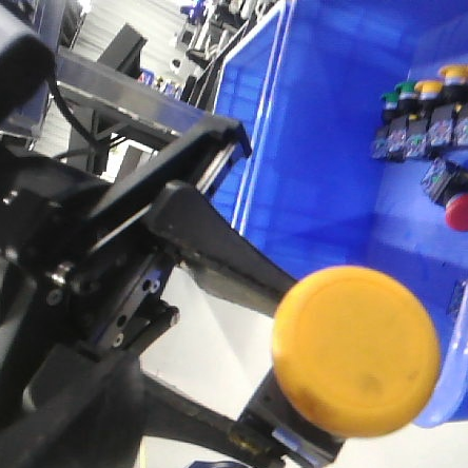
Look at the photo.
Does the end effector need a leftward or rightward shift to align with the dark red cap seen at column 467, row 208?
Right
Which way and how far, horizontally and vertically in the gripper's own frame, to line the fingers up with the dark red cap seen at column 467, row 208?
13.9 centimeters to the right / 5.4 centimeters down
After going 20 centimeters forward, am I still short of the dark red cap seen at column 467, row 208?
Yes
